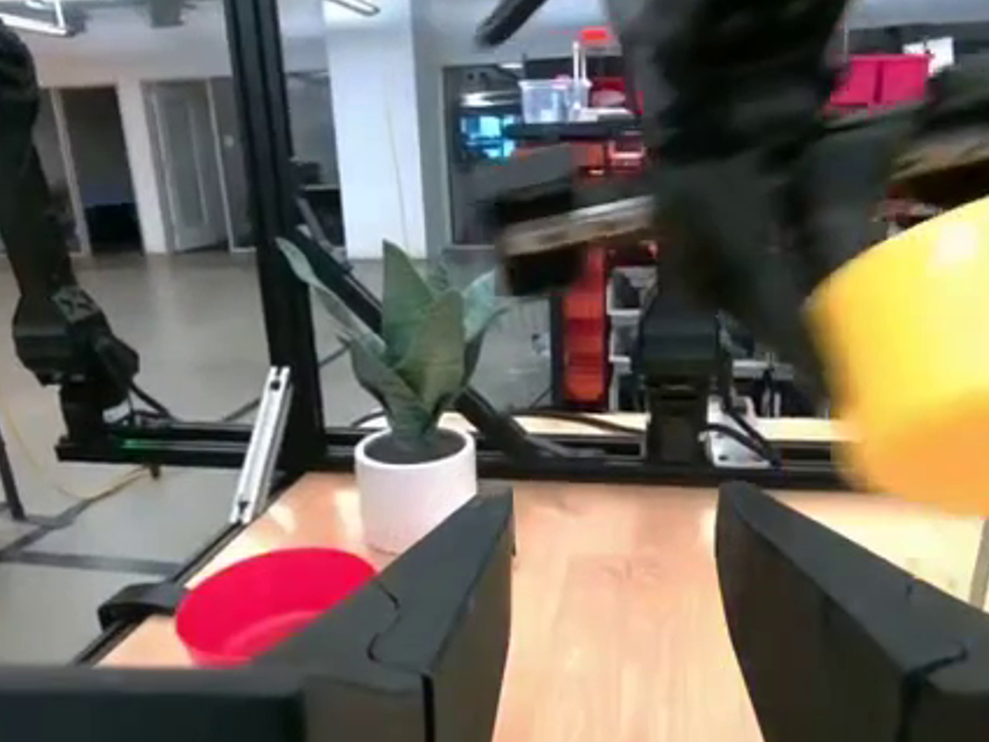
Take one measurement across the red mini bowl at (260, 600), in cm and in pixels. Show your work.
Real span ≈ 10.7 cm
Opposite edges: (186, 645), (342, 551)
Span in pixels = √((342 - 186)² + (645 - 551)²) = 182 px
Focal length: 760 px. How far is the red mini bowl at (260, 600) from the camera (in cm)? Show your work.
Distance from the camera = focal length × real span / span in pixels = 760 × 10.7 / 182 = 44.7 cm
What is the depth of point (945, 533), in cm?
58.2
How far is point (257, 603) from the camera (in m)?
0.491
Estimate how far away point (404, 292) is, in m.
0.544
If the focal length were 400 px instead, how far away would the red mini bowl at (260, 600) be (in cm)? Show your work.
Distance from the camera = focal length × real span / span in pixels = 400 × 10.7 / 182 = 23.5 cm
